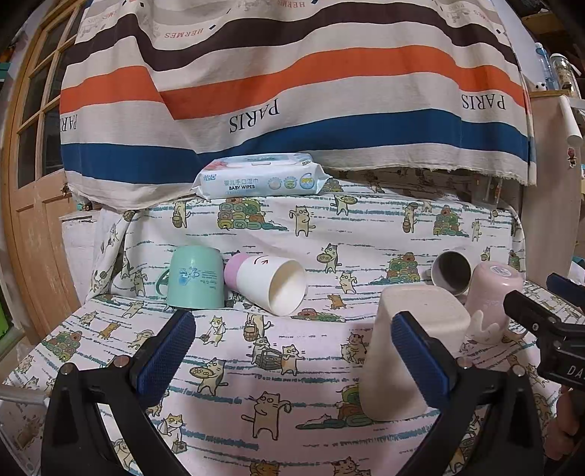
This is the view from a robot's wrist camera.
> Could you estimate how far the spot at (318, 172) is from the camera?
approximately 35.4 centimetres
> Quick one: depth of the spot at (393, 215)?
approximately 37.5 centimetres
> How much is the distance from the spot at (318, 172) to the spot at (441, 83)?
approximately 30.4 centimetres
